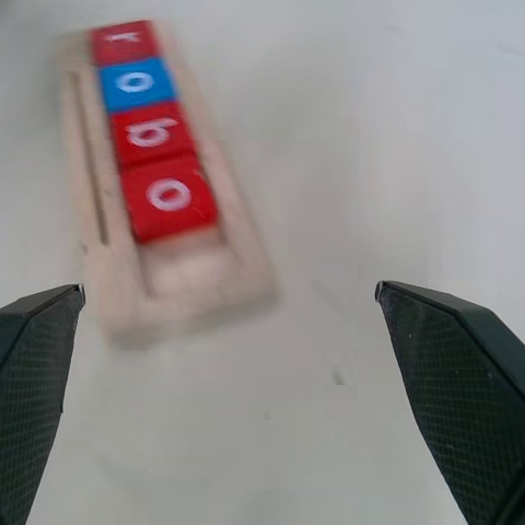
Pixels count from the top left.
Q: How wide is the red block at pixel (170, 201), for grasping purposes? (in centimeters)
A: 3.1 centimeters
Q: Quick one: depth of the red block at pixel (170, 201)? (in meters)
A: 0.158 meters
